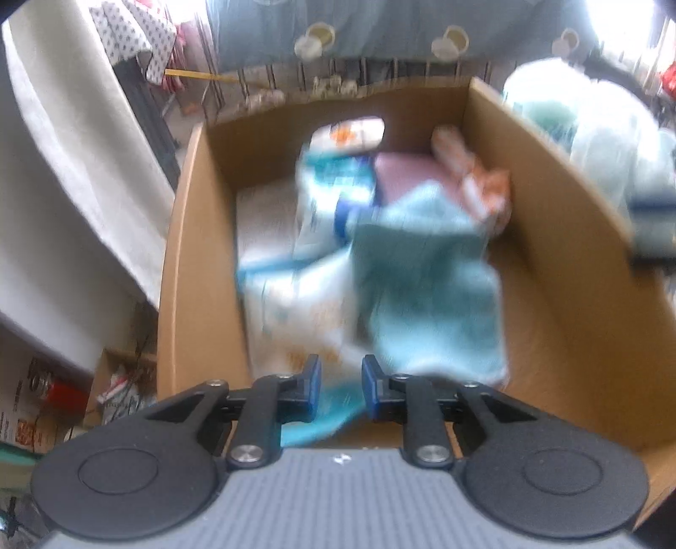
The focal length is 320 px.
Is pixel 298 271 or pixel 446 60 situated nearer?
pixel 298 271

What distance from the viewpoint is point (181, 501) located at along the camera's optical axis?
0.148 feet

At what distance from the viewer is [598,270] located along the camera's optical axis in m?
0.174

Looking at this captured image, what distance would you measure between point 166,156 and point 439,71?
1.256m

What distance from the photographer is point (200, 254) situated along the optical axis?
0.205m

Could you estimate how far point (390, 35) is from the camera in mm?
1023

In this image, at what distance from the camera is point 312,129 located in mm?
295

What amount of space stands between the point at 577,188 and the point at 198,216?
0.950ft

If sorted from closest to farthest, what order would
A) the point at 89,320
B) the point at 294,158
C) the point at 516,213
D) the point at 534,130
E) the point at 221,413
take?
1. the point at 221,413
2. the point at 534,130
3. the point at 516,213
4. the point at 294,158
5. the point at 89,320

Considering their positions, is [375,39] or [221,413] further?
[375,39]

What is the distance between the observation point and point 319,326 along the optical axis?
8.50 inches

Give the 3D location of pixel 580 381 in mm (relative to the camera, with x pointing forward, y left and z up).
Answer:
(204, -211, -80)

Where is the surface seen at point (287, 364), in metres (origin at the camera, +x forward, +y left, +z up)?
(0.224, 0.037, -0.055)

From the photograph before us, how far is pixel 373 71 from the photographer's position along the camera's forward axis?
47.95 inches

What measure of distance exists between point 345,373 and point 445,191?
202 mm

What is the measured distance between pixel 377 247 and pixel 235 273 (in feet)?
0.416

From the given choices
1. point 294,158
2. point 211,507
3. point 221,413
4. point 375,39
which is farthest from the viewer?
point 375,39

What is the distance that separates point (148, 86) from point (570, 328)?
3.777 ft

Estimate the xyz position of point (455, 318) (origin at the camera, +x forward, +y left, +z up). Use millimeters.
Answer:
(233, -92, -23)

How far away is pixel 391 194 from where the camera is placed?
0.957 feet

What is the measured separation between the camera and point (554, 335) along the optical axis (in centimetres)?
23.1

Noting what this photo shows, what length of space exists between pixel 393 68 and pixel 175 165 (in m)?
1.055
